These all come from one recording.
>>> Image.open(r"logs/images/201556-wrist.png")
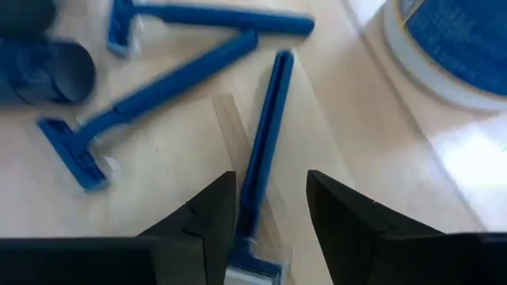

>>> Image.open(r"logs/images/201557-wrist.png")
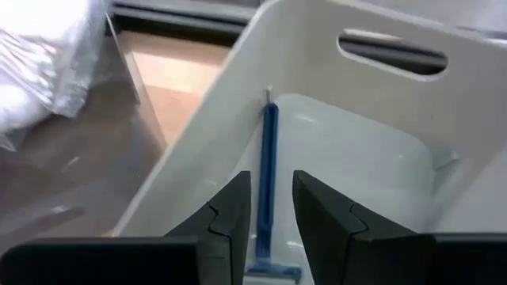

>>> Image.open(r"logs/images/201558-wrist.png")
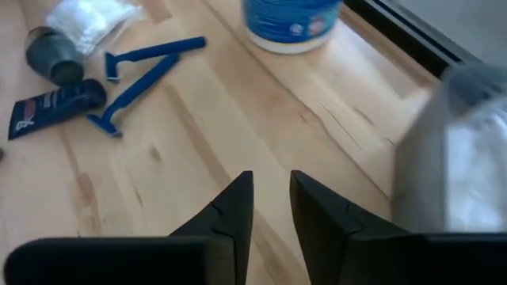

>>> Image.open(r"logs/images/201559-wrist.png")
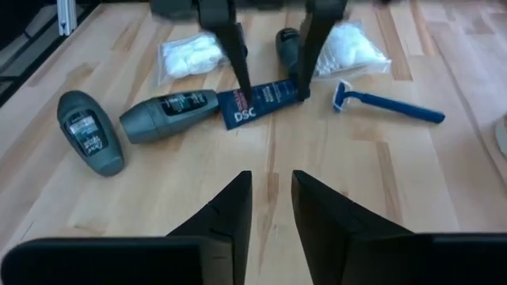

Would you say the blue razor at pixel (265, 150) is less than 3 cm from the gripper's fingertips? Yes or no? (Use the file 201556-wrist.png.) yes
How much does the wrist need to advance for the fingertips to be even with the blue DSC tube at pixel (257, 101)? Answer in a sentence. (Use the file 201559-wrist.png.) The axial distance from the jaws to the blue DSC tube at pixel (257, 101) is 19.3 cm.
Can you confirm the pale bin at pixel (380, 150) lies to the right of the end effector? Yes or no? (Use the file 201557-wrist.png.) yes
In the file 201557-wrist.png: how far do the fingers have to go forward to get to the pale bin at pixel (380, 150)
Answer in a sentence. Along the gripper's pointing direction, the pale bin at pixel (380, 150) lies ahead of the fingertips by 6.9 cm.
